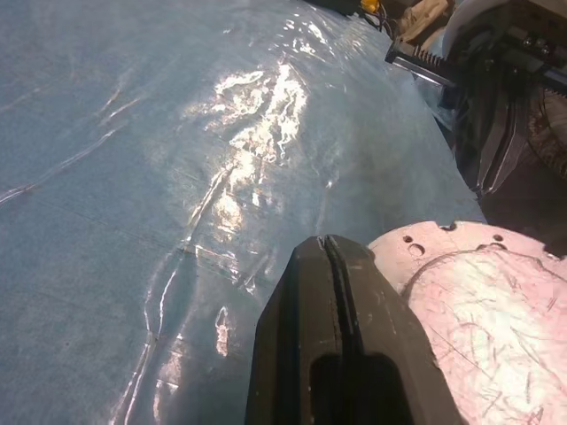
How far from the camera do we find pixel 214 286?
0.478 ft

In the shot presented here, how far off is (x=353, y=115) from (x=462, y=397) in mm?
311

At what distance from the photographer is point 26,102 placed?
0.554 feet

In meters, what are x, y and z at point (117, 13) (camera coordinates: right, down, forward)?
(-0.133, -0.161, 0.273)

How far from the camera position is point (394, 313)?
6.7 cm

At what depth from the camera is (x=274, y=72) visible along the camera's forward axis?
12.89 inches

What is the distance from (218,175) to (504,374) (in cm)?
15.5

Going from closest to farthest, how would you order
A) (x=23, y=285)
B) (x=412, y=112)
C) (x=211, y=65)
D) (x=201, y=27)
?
(x=23, y=285), (x=211, y=65), (x=201, y=27), (x=412, y=112)

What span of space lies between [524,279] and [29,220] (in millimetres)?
169

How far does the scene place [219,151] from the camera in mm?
208

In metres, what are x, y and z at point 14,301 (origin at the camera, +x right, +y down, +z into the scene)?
(-0.086, 0.028, 0.110)

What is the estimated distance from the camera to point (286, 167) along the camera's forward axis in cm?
22.9

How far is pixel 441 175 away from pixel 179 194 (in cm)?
28.4

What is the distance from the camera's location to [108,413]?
0.100 meters

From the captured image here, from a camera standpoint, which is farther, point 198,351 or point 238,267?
point 238,267

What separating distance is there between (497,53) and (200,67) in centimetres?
20.3

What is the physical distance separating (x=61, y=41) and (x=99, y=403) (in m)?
0.219

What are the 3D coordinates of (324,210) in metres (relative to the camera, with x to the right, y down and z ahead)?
(0.025, -0.003, 0.218)

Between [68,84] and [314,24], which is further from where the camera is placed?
[314,24]

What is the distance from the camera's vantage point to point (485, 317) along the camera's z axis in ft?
0.290

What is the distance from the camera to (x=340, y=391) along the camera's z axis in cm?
6.3

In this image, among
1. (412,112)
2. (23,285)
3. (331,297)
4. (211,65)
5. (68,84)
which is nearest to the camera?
(331,297)

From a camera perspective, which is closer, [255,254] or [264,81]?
[255,254]
